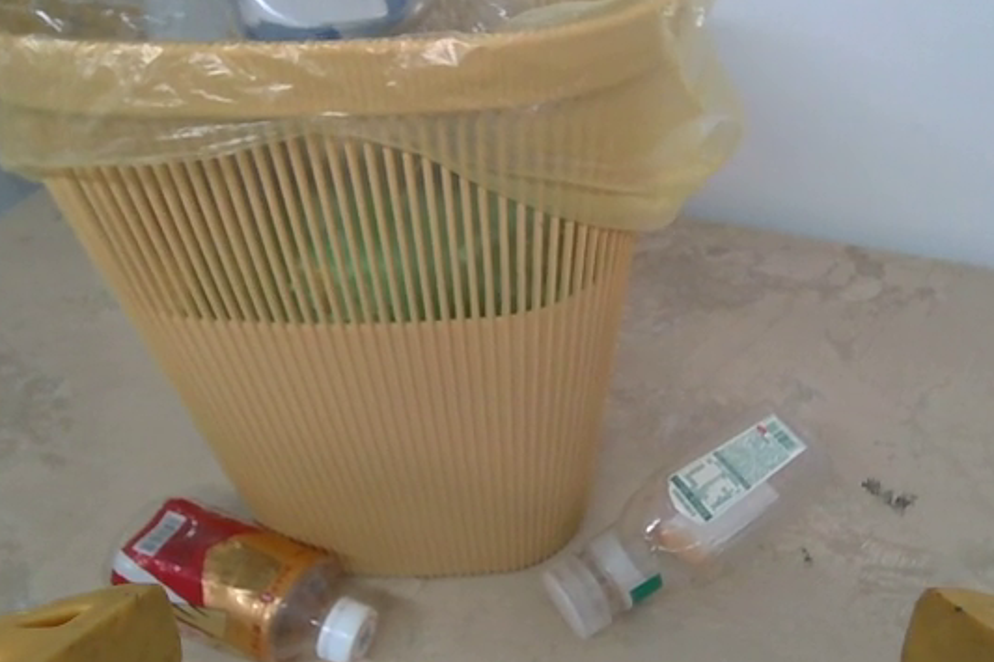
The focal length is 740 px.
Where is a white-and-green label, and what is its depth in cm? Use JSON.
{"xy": [707, 487], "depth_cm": 37.8}
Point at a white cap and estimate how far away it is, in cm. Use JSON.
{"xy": [349, 623], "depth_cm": 34.9}
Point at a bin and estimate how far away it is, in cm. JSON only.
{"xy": [366, 250], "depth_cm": 23.7}
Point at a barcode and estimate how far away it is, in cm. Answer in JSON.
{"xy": [172, 521], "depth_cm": 36.7}
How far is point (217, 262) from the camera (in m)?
0.244
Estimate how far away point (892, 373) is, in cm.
52.3
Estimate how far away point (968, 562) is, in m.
0.413
